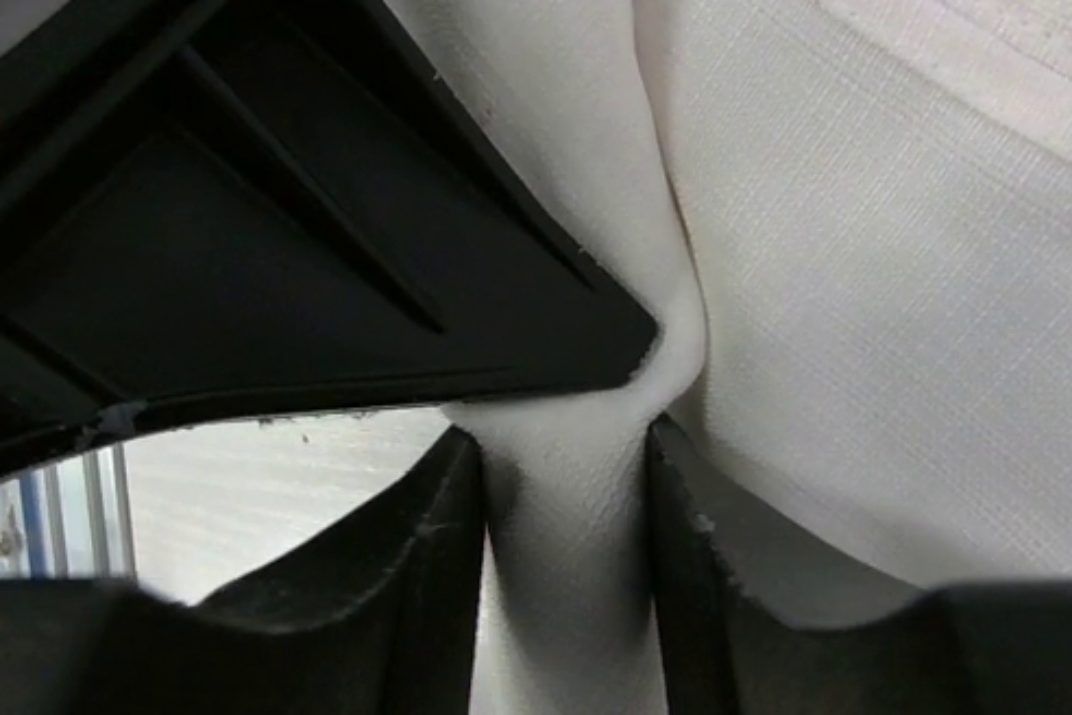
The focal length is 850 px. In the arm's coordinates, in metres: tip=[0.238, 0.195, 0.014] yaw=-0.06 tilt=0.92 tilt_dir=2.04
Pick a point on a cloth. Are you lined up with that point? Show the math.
Cloth: at (935, 199)
Spot straight below the gripper: (564, 439)
Error right in the image ~ 0.058 m
Error up in the image ~ 0.041 m
Image right, in the arm's axes = (cos(yaw), sin(yaw)) = (cos(-0.06), sin(-0.06)) = (0.998, -0.060)
Image up, in the arm's axes = (-sin(yaw), cos(yaw)) = (0.060, 0.998)
Move = error right * image right + error up * image up = 0.058 * (0.998, -0.060) + 0.041 * (0.060, 0.998) = (0.060, 0.037) m
New position = tip + move = (0.238, 0.195) + (0.060, 0.037) = (0.298, 0.232) m
Length of the move = sqrt(0.060**2 + 0.037**2) = 0.070 m
Lined up (within 0.02 m)? 0.070 >= 0.02, so no
